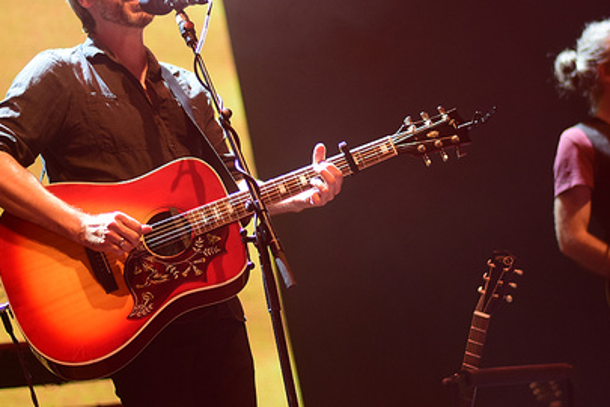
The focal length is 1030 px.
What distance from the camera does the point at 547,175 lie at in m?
5.72

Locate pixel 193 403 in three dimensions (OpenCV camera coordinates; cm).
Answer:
(-31, 55, 290)

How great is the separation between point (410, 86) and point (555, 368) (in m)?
2.04

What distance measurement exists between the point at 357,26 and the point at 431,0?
0.47 metres

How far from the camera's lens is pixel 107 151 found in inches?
122

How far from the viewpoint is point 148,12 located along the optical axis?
304 cm

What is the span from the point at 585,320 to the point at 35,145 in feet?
11.9

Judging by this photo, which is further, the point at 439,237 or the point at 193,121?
the point at 439,237

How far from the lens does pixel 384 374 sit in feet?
17.2

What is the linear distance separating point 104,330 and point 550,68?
12.0ft

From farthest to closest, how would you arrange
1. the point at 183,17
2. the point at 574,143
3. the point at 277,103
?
1. the point at 277,103
2. the point at 574,143
3. the point at 183,17

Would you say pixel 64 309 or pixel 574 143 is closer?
pixel 64 309

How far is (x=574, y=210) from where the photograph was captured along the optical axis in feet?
14.0

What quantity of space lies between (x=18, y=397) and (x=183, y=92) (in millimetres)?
1807

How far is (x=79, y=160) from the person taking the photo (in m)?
3.07

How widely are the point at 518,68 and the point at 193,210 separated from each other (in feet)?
10.4

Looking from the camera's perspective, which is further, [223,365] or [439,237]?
[439,237]

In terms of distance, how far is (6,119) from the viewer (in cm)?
295

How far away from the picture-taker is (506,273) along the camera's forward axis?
13.3ft

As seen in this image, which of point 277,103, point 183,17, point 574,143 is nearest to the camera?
point 183,17

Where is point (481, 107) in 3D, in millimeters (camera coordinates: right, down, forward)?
(976, -529, 5661)

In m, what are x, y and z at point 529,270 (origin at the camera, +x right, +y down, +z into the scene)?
(1.23, 0.36, 5.65)

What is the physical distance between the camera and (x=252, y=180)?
2.73m
